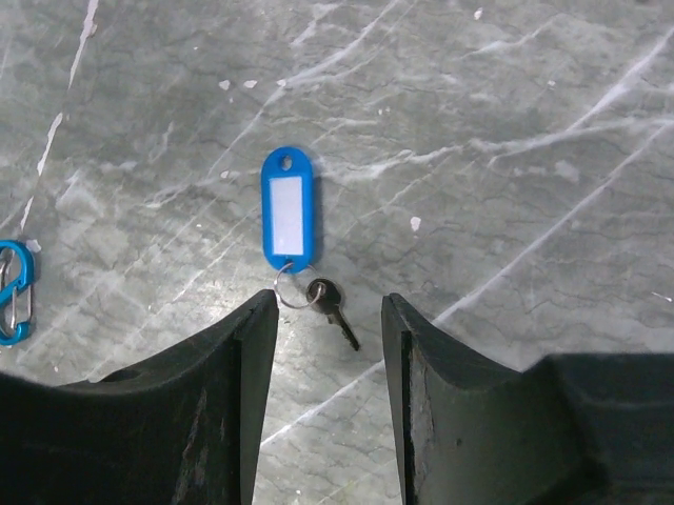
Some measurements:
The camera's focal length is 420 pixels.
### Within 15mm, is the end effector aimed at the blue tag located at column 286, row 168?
no

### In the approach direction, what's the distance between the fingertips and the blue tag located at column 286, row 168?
approx. 44mm

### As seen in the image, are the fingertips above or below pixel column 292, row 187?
below

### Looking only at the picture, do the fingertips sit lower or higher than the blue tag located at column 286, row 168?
lower

